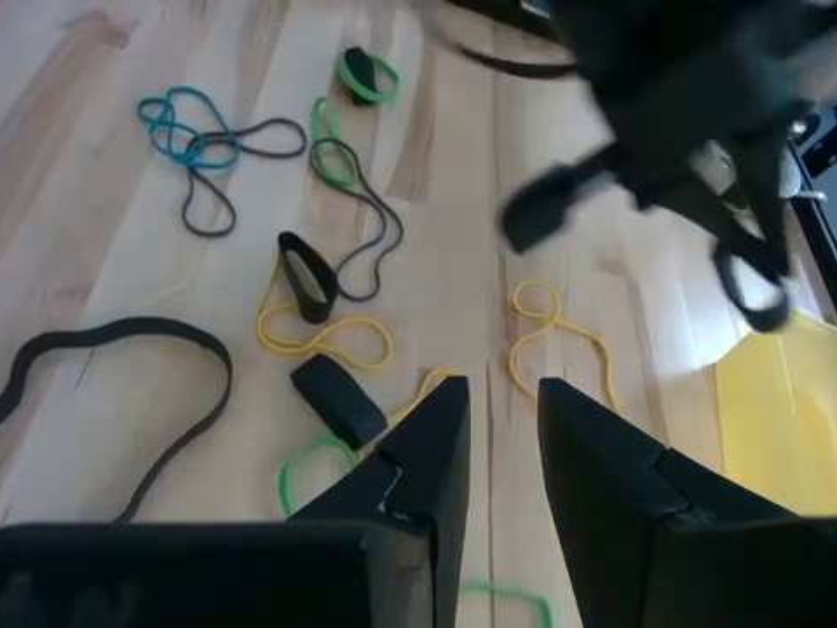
Would shifting the gripper slightly leftward, as seen by the camera, bring it nearer to the black strip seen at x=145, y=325?
yes
Nudging the black strip so it sits further from the image's vertical centre line means moving it which way, right or left?
left
